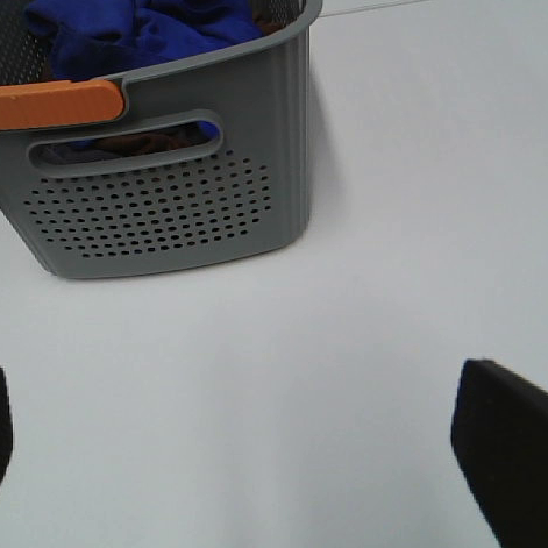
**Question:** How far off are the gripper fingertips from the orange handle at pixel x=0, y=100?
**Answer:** 26.1 cm

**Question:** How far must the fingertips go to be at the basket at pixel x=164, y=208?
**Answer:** 29.7 cm

